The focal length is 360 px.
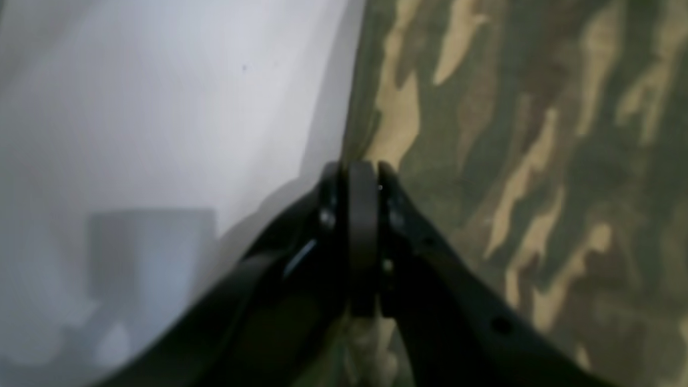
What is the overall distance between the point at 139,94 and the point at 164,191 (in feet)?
0.12

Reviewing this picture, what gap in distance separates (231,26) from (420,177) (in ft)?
0.29

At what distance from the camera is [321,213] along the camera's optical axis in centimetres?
9.5

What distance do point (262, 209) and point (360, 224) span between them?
4.9 centimetres

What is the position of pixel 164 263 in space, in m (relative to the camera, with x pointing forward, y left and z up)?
(0.134, 0.066, -0.026)

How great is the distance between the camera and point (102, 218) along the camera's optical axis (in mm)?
136

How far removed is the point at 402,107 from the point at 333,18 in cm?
4.1

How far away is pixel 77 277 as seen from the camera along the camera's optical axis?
0.14 metres

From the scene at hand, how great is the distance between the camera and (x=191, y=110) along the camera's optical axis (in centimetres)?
13.6

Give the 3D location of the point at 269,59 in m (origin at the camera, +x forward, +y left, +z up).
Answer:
(0.135, 0.027, 0.049)

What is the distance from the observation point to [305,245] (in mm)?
86

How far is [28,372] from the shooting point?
13.5cm

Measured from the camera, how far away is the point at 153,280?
13.4cm

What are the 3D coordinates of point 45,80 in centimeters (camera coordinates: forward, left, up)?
(14.0, 11.3, 4.3)

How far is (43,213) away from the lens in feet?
0.45

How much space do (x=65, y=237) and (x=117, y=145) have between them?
39 mm

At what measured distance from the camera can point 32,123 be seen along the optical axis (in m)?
0.14

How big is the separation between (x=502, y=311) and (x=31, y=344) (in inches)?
6.56
